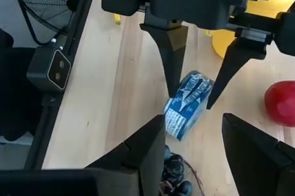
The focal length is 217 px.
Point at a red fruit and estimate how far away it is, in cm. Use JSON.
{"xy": [290, 103], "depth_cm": 27.0}
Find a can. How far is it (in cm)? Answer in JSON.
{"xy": [189, 106], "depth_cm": 23.0}
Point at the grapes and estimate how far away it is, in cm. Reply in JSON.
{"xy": [178, 185], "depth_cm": 24.9}
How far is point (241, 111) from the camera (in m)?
0.32
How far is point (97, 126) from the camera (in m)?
0.29
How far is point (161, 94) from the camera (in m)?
0.32
